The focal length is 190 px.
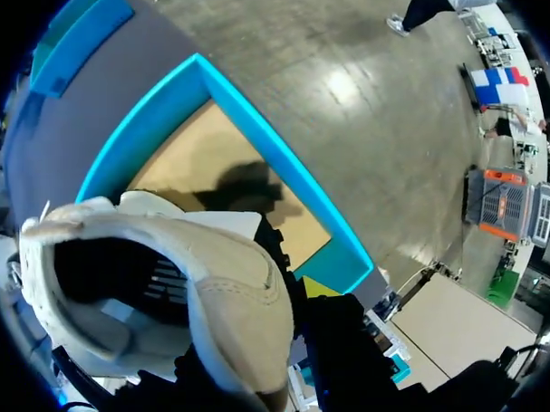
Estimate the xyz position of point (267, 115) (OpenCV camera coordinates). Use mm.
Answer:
(-48, -534, 1037)

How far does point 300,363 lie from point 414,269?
156.7 centimetres

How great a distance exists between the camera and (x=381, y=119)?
118.5cm

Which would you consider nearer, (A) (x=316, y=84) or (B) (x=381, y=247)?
(A) (x=316, y=84)

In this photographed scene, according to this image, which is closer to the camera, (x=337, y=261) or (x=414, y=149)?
(x=337, y=261)

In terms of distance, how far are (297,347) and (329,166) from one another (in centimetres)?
103.5

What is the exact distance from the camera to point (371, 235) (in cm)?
136.7

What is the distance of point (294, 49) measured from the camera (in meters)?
0.960

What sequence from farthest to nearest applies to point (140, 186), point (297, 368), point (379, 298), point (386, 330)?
point (297, 368)
point (386, 330)
point (379, 298)
point (140, 186)

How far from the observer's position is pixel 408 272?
161.6cm

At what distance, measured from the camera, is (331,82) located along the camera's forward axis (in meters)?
1.060

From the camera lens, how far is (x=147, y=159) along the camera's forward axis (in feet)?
0.908

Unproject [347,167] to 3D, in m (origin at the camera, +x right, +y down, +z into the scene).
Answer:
(0.486, -0.258, 1.206)

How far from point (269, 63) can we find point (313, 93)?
350mm

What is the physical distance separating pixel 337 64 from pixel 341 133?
0.543 meters

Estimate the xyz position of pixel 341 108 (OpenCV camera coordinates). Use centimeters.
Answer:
(43.7, -66.3, 111.1)

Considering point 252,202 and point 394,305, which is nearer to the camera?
point 252,202

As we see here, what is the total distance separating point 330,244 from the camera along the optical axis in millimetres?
365

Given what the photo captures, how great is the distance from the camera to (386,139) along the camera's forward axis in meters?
1.227

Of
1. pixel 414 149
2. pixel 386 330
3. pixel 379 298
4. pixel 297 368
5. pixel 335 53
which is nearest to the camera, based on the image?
pixel 379 298

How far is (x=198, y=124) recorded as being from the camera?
0.943 feet

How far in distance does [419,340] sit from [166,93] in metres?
2.386

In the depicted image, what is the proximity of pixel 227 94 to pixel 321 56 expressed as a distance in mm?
1286
